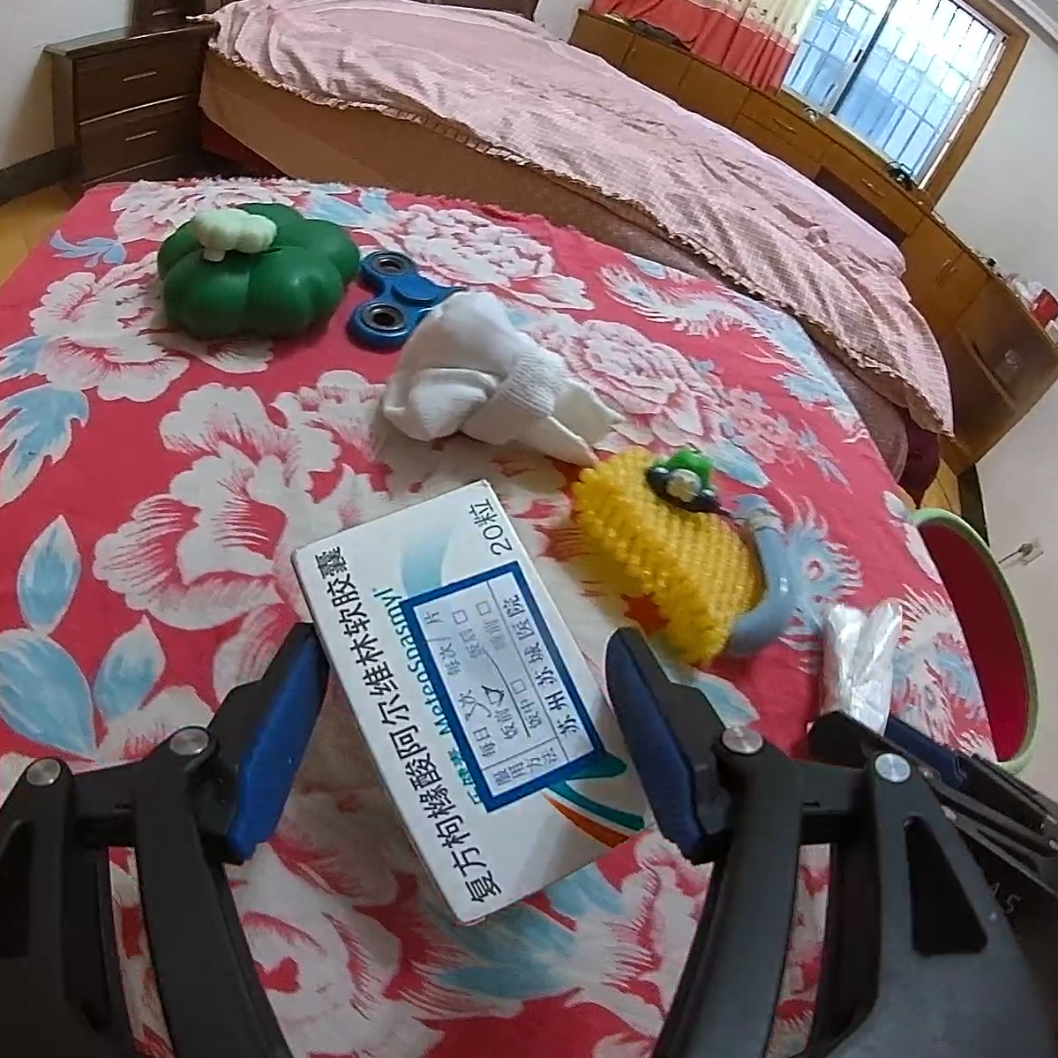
Measured horizontally, which is nearer the right border of the photo: the white sock at (x=479, y=378) or the green clover toy? the white sock
If a sideways scanning beam hits the white sock at (x=479, y=378) after the green clover toy, is it travelling toward the right or left? right
